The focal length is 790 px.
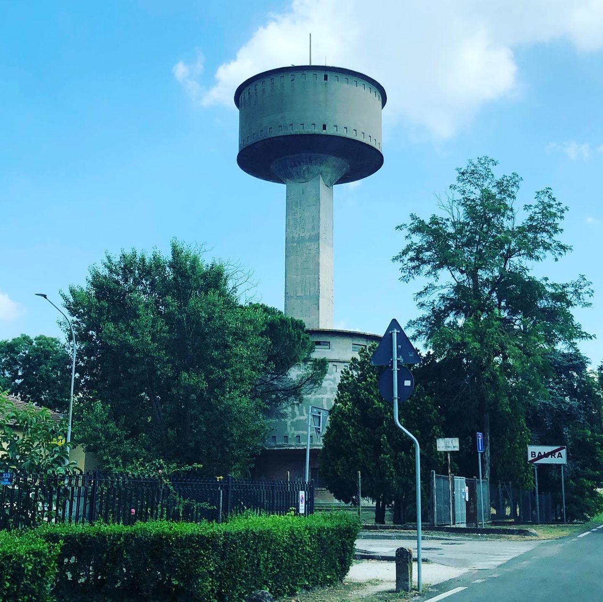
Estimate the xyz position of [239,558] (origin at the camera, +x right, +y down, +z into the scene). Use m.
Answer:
(-0.80, 3.31, 10.16)

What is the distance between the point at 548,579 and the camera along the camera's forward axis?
1364 centimetres

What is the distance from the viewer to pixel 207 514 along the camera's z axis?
11.7 m

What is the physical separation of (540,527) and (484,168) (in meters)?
16.7

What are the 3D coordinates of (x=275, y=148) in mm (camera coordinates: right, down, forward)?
(-1813, -10810, 55812)

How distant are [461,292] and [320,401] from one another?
2205cm

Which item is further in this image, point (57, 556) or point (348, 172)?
point (348, 172)

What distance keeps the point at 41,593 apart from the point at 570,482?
34017 millimetres

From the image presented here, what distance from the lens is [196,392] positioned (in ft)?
125

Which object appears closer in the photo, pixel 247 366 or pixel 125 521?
pixel 125 521

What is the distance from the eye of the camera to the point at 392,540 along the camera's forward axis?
24844mm

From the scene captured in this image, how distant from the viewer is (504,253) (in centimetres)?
3706

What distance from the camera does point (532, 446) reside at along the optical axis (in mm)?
33375

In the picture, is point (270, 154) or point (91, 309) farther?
point (270, 154)

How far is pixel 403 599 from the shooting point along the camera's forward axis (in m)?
11.3

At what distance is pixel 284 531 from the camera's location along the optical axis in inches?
442

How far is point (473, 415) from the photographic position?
35469mm

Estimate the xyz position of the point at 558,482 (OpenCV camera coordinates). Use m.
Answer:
(12.67, 8.94, 38.97)

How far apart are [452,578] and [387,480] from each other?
1847 centimetres

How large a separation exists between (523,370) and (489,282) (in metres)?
5.56

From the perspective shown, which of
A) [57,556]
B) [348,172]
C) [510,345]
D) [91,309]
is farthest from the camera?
[348,172]

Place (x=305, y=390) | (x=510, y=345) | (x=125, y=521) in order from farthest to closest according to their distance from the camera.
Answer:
(x=305, y=390), (x=510, y=345), (x=125, y=521)

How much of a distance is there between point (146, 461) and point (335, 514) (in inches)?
965
